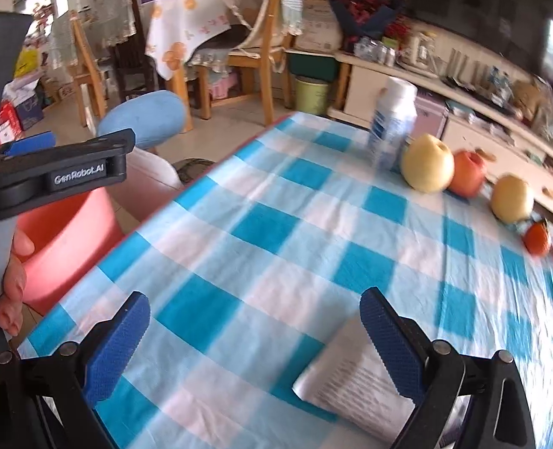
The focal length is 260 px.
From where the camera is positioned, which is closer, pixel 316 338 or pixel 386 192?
pixel 316 338

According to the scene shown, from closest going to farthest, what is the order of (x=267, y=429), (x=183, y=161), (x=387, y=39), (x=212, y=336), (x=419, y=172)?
(x=267, y=429) < (x=212, y=336) < (x=419, y=172) < (x=183, y=161) < (x=387, y=39)

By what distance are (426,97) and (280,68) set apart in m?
0.826

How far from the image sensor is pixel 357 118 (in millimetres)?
1302

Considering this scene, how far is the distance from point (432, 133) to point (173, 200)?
1306 millimetres

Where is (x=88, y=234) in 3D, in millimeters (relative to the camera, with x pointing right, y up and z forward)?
(-191, -11, 218)

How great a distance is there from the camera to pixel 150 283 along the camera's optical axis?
0.709 feet

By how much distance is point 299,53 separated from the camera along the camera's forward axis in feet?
4.112

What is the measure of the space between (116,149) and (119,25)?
1332mm

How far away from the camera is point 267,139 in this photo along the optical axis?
0.395m

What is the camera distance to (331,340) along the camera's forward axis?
0.193 metres

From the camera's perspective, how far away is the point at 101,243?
241 mm

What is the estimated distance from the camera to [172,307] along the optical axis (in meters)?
0.202

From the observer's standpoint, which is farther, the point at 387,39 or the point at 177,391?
the point at 387,39

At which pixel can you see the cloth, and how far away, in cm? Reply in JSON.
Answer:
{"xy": [280, 248], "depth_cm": 25.5}

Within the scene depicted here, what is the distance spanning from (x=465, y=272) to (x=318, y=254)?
182 millimetres

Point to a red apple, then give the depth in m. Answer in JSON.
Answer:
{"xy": [467, 173], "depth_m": 0.305}

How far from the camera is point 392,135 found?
322mm

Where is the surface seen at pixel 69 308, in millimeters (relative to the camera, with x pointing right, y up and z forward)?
(-192, -81, 180)

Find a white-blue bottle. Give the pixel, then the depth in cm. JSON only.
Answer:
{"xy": [391, 123], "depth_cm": 30.9}

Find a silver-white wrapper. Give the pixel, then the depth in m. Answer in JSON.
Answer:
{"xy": [351, 385], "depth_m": 0.152}
